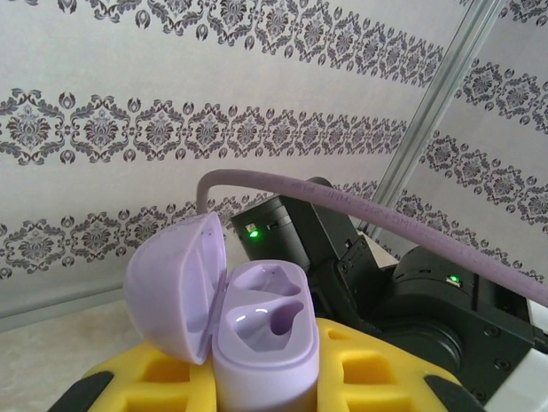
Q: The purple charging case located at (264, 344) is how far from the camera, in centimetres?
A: 7 centimetres.
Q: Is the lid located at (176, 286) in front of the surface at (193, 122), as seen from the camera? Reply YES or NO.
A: YES.
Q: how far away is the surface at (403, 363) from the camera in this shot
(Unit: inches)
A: 3 inches.
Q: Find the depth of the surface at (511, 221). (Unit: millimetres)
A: 601 millimetres.
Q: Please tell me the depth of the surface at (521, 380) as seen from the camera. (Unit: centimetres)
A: 16 centimetres.
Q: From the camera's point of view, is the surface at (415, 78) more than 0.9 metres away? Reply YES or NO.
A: NO.
